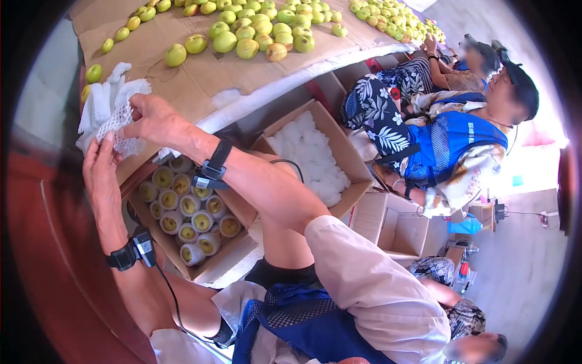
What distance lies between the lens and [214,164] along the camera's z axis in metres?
0.253

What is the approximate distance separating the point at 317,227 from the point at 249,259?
601 mm

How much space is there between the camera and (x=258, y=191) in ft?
0.947

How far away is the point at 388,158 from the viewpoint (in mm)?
662

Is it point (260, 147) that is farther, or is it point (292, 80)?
point (260, 147)

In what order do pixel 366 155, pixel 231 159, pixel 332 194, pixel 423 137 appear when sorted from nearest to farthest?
pixel 231 159
pixel 423 137
pixel 332 194
pixel 366 155

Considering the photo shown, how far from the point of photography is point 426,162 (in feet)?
1.774

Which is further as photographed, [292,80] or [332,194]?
[332,194]

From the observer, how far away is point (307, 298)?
0.321 m

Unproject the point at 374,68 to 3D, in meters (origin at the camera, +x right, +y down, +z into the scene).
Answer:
(0.639, -0.901, 1.071)

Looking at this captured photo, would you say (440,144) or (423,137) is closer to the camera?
(440,144)

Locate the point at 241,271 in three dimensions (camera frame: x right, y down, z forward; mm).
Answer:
(-216, 373, 758)

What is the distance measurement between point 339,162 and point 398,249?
2.169 feet

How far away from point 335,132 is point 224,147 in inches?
21.90

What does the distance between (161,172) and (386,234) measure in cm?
119.1

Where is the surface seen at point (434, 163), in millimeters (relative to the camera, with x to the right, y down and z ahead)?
(510, -88, 504)

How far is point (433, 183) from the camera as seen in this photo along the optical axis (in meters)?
0.566

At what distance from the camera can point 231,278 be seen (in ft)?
2.444

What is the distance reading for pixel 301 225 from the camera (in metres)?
0.308

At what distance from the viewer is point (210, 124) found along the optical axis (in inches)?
14.82

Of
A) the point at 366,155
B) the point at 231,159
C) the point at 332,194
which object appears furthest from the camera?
the point at 366,155

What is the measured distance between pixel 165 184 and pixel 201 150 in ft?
1.492

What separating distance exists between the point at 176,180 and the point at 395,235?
1186mm
